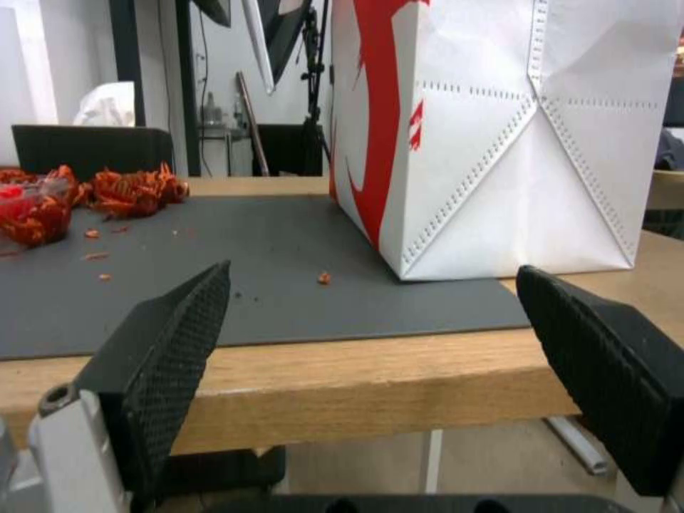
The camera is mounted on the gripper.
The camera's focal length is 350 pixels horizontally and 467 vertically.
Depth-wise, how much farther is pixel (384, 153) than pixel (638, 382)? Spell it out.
One hundred seventy-nine millimetres

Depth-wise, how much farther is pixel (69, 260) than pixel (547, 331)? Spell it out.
One hundred sixty-eight millimetres

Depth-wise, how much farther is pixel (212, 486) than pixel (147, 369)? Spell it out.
One thousand nine millimetres

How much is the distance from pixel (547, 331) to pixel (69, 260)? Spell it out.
Three hundred twenty-two millimetres

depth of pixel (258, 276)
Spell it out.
Two hundred forty-three millimetres

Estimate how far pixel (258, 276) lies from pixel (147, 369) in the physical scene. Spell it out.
One hundred seventy millimetres

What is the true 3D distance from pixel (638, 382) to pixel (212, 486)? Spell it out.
One thousand two hundred thirty millimetres

